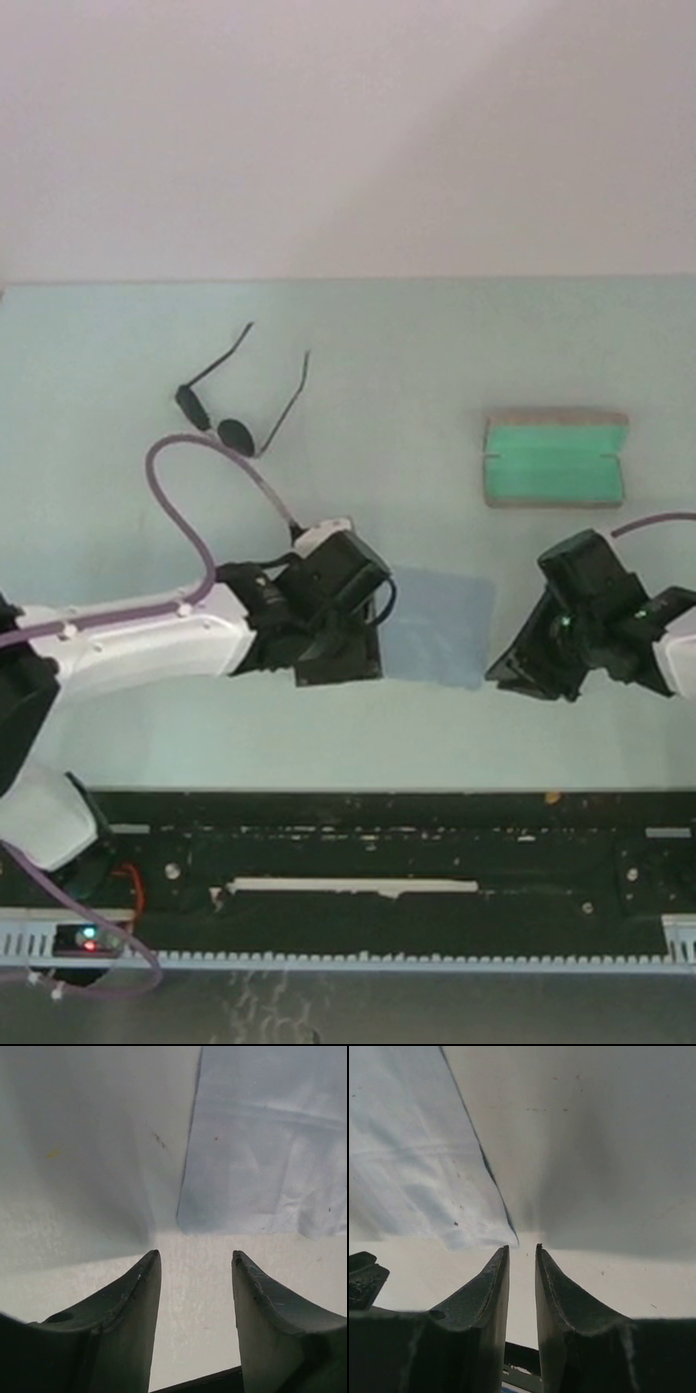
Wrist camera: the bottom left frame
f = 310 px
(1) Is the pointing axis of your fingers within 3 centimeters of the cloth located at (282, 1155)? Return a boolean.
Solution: False
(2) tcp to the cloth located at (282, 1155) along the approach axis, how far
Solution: Roughly 4.5 centimeters.
